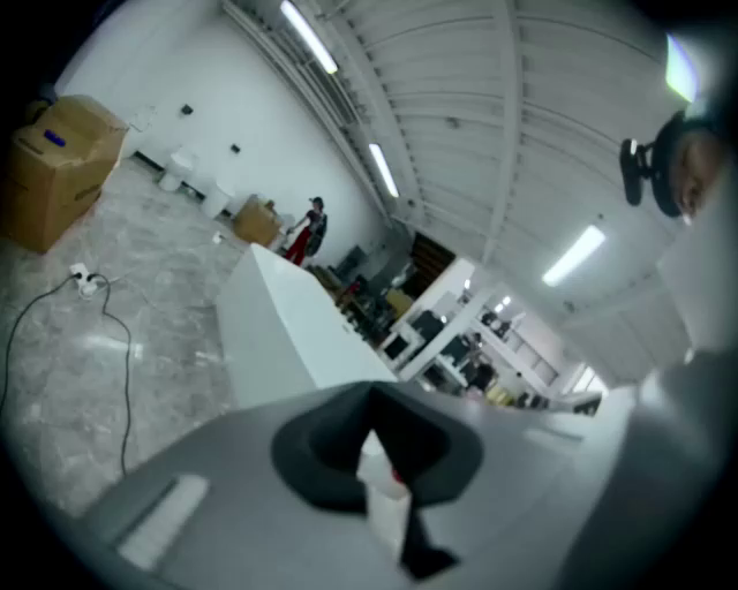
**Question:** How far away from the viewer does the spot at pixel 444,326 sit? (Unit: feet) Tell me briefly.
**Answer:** It's 10.6 ft away.

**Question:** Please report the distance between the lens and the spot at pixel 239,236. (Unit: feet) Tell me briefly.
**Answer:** Roughly 7.7 ft from the viewpoint.

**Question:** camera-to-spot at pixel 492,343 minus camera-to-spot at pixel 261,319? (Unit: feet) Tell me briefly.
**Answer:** Approximately 9.6 ft.

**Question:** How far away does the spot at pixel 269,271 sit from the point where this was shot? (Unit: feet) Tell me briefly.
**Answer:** Around 3.2 ft.

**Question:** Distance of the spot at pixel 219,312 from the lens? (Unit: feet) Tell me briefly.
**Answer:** Looks like 3.3 ft.

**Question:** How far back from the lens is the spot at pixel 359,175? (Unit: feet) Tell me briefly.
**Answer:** The depth is 11.5 ft.

